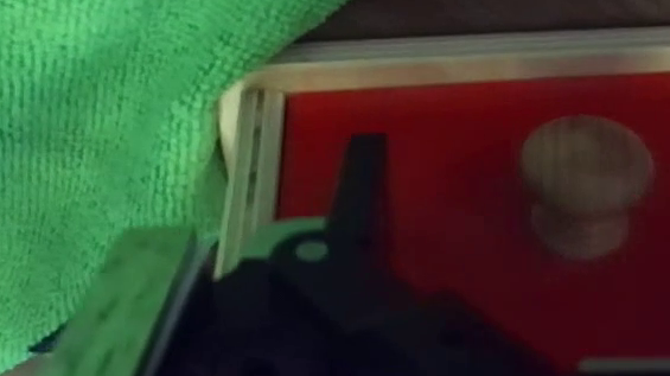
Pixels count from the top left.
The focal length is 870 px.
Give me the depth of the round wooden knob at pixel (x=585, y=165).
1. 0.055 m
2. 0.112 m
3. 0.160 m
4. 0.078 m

3

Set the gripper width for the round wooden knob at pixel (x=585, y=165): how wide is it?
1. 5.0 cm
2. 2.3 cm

2

